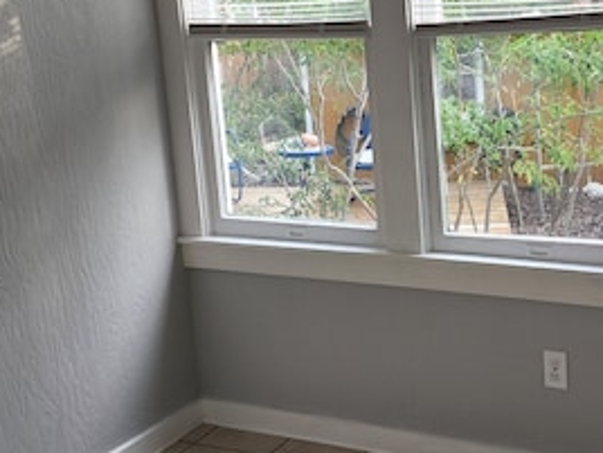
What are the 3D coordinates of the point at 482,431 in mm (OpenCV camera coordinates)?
(560, 632, 2964)

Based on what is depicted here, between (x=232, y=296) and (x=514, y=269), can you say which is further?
(x=232, y=296)

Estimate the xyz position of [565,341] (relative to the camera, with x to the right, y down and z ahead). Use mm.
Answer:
(766, 336, 2741)

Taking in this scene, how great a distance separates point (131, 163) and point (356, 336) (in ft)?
2.99

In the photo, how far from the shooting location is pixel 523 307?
2795mm

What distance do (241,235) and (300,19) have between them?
0.79 metres

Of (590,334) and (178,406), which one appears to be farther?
(178,406)

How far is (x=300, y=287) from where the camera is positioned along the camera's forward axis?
127 inches

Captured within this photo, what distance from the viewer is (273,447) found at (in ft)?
10.9

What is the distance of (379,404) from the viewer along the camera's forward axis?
3158 millimetres

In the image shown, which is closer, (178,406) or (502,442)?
(502,442)

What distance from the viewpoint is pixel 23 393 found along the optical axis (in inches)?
115

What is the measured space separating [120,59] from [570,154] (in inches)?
56.6

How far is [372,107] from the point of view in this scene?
2.93m

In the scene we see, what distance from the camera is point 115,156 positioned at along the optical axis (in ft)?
10.3

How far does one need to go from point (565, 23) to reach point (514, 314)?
87 centimetres

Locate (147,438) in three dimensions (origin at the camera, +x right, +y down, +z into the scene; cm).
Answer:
(-49, 69, 335)

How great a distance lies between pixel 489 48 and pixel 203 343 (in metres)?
1.51

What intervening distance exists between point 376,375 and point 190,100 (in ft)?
3.58

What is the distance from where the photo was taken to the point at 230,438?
344cm

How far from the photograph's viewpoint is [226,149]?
11.0ft
